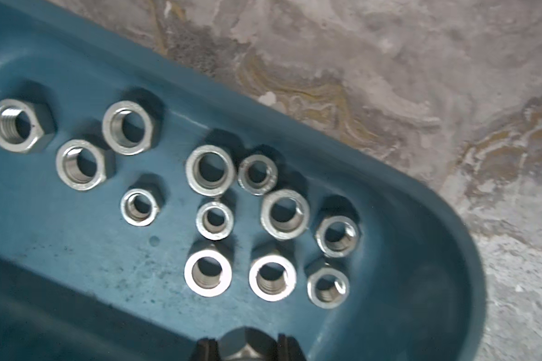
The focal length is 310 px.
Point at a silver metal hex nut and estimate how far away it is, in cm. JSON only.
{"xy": [326, 278], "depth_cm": 16.8}
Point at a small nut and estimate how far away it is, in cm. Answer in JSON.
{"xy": [124, 108], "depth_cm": 14.3}
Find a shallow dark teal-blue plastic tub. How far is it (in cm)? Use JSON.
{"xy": [16, 318], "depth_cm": 15.4}
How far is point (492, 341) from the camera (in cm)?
17.6
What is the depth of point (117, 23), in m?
0.15
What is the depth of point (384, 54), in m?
0.15
